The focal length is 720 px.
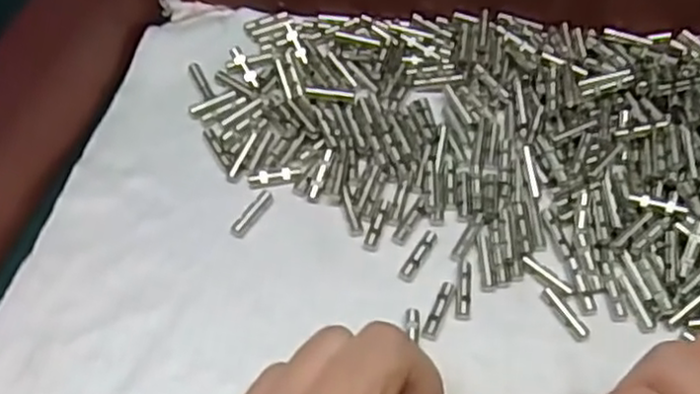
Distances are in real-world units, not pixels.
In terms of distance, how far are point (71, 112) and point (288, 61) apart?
0.09m

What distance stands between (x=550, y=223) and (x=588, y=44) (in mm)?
85

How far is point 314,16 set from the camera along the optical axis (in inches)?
12.44

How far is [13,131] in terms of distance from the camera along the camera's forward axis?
258 millimetres

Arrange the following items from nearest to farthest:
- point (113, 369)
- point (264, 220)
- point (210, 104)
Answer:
point (113, 369) < point (264, 220) < point (210, 104)

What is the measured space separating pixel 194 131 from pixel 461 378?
13.9 cm

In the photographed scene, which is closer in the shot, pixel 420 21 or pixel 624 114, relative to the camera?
pixel 624 114

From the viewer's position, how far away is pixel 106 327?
24.1cm

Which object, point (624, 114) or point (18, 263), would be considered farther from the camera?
point (624, 114)

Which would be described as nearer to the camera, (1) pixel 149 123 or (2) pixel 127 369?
(2) pixel 127 369

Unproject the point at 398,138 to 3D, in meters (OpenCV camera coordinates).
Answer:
(0.018, -0.022, 0.274)

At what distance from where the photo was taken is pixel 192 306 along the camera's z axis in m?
0.25

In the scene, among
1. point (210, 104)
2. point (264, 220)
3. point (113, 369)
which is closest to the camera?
point (113, 369)

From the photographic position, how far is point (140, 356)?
0.24 metres

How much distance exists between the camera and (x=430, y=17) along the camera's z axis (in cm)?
30.8

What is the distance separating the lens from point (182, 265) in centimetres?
25.6

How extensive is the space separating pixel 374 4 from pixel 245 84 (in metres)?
0.07

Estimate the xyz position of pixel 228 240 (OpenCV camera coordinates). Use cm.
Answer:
(-4.4, 1.6, 26.1)

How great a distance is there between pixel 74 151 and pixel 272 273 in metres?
0.10

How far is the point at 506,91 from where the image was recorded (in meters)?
0.29

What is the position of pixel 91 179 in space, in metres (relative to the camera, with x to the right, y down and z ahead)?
(-0.099, -0.007, 0.275)

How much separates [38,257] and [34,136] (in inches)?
1.78

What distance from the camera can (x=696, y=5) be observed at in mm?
305
